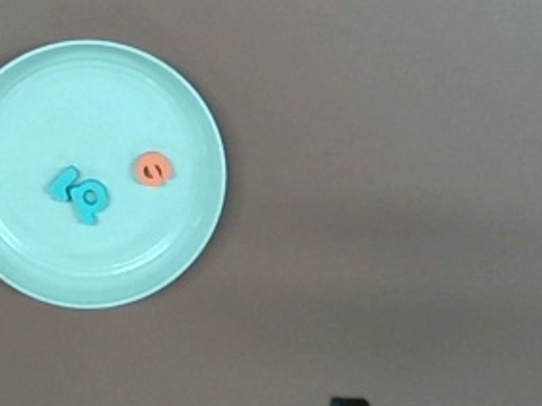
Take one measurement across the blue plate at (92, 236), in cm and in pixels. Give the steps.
Actual size ≈ 19.7 cm
Opposite edges: (88, 41), (88, 307)
Size in pixels = 307 − 41 = 266 px
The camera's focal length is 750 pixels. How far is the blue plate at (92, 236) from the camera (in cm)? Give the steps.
Depth = focal length × actual size ÷ size in pixels = 750 × 19.7 ÷ 266 = 55.5 cm
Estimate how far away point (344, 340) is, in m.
0.596
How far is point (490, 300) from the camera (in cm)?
59.4
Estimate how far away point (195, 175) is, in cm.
55.5
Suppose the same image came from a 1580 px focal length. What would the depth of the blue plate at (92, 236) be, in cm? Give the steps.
Depth = focal length × actual size ÷ size in pixels = 1580 × 19.7 ÷ 266 = 117.0 cm
